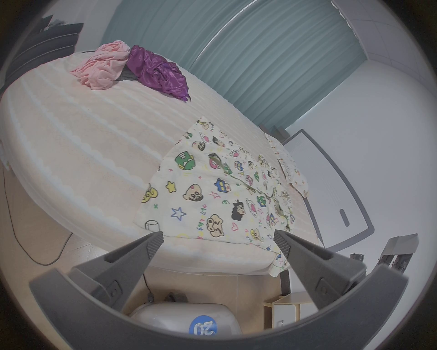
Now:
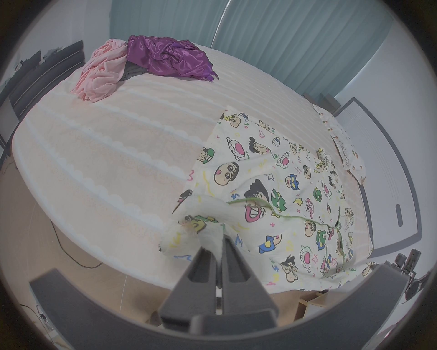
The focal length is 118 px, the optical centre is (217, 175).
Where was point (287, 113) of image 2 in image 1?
[240, 135]
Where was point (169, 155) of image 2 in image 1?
[151, 143]
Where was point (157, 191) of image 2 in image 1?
[141, 163]
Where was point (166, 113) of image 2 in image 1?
[151, 117]
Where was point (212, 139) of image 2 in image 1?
[182, 141]
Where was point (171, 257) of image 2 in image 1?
[148, 208]
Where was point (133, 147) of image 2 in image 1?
[125, 132]
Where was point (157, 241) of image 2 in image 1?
[139, 195]
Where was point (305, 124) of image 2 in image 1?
[254, 146]
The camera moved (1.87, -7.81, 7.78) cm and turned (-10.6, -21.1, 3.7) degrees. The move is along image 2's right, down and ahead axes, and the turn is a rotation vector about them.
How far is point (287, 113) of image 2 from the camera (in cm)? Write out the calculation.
Same point in image 1: (240, 135)
Lens distortion: too large to triangulate
Estimated depth ~ 46.0 cm
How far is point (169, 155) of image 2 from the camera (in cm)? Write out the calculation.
Same point in image 1: (151, 143)
Lens distortion: too large to triangulate
Estimated depth ~ 18.4 cm
